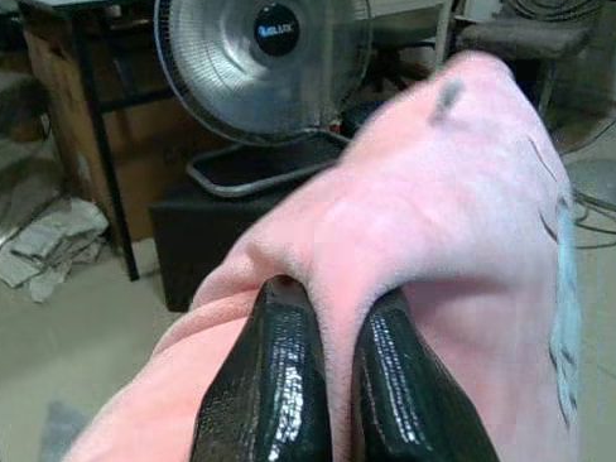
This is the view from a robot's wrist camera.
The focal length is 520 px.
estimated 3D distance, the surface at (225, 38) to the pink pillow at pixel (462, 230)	953 millimeters
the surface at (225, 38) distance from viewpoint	974 millimeters
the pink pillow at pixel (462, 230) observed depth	113 millimeters
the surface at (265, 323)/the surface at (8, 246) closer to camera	the surface at (265, 323)
